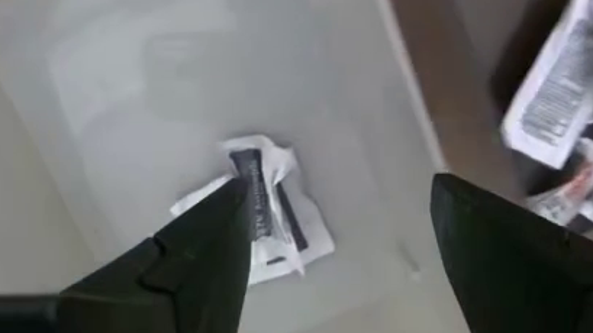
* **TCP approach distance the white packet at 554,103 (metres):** 0.073
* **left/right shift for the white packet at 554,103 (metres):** 0.089 right
